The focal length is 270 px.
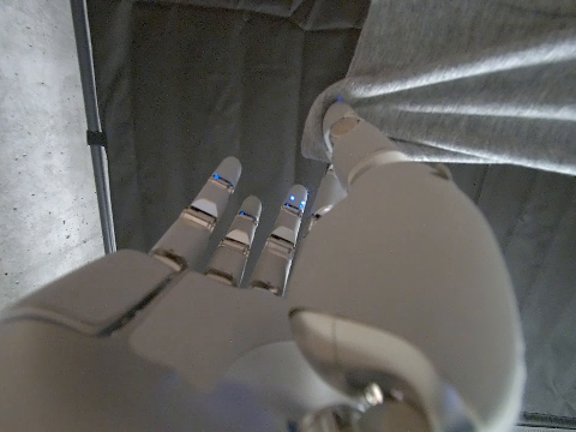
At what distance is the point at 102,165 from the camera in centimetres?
51.9

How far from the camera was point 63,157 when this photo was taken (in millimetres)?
561

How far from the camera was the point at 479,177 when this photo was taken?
519 millimetres

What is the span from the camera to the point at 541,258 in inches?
22.19

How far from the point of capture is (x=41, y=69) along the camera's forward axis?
0.49m

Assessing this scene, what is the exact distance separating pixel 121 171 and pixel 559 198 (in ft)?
2.86

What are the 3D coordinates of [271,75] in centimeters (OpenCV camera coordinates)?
(-2.9, -22.9, 47.3)

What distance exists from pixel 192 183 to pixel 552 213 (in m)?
0.72

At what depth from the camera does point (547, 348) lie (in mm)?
616

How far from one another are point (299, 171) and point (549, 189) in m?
0.49

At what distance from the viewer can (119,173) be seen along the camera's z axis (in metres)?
0.53

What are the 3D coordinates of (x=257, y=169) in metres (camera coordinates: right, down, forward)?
(-0.060, -0.083, 0.519)

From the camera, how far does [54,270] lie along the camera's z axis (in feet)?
1.92

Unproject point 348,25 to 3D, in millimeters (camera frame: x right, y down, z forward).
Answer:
(101, -294, 454)

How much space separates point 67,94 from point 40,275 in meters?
0.36

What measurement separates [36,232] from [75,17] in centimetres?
38.2

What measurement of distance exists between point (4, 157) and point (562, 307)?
44.86 inches

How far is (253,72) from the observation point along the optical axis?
0.47 meters
